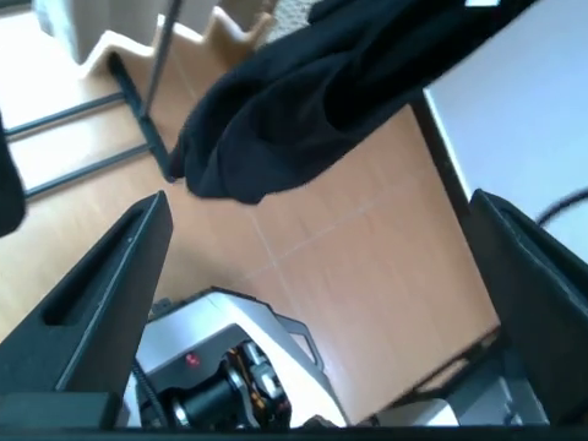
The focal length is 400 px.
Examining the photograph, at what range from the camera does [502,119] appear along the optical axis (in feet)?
4.38

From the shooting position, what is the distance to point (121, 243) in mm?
135

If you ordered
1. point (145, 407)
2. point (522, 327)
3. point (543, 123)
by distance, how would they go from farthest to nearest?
point (543, 123), point (145, 407), point (522, 327)

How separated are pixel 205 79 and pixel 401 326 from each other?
109.6cm

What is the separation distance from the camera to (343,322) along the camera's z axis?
4.510ft

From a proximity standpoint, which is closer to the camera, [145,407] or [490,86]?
[145,407]

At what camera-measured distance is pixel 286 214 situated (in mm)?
1318

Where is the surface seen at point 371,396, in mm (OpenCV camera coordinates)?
(271, 618, 1397)

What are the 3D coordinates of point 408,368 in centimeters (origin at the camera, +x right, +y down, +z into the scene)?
(42.0, 54.6, 147.0)

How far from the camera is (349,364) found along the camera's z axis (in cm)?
137.1

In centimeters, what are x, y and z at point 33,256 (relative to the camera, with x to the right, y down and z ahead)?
(-66.7, 9.3, 100.8)

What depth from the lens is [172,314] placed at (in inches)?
36.37

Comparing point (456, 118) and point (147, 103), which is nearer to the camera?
point (147, 103)

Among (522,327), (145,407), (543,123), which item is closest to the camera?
(522,327)

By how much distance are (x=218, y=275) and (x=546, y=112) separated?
111.1cm

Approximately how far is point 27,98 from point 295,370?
1.00 m

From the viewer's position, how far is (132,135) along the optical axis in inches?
45.09

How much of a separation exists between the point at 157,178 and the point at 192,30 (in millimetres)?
470

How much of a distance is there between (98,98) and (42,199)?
1.044ft

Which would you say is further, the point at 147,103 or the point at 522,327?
the point at 147,103

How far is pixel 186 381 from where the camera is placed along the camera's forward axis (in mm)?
927

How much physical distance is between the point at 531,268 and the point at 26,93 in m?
1.26

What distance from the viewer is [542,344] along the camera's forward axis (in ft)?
0.39
